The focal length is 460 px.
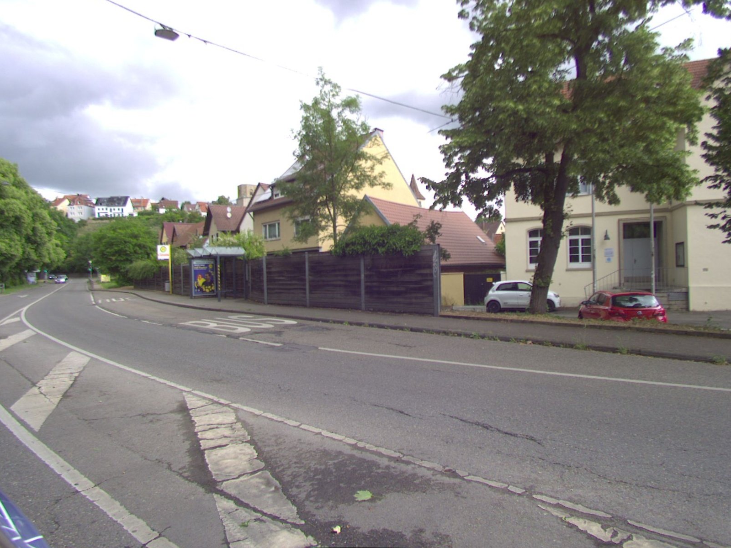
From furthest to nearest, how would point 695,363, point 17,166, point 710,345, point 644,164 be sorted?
point 17,166 > point 644,164 > point 710,345 > point 695,363

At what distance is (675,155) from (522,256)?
40.4ft

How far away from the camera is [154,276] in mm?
40031

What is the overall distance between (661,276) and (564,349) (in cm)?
1828

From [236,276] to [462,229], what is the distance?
19.1 metres

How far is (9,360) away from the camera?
8.56 meters

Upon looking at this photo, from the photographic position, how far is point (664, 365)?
7096 millimetres

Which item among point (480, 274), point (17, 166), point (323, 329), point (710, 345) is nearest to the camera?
point (710, 345)

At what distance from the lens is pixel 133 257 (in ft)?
157

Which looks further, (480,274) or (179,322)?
(480,274)

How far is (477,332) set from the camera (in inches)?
397

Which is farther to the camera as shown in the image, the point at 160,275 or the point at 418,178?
the point at 160,275

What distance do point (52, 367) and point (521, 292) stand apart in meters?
19.6

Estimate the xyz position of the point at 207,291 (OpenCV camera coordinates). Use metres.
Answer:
(-9.18, 0.96, 26.35)

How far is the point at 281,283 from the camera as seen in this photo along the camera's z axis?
1874 centimetres

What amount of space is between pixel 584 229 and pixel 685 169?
15208 mm

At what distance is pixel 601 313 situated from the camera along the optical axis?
46.9 ft

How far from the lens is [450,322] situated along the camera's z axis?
39.6 ft

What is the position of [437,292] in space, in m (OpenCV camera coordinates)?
(2.10, 0.54, 13.24)

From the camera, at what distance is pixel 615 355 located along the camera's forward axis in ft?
25.6

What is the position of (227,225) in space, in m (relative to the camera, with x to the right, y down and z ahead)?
(-17.25, -5.85, 56.55)

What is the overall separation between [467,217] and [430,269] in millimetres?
27197

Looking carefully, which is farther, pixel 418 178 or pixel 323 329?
pixel 418 178
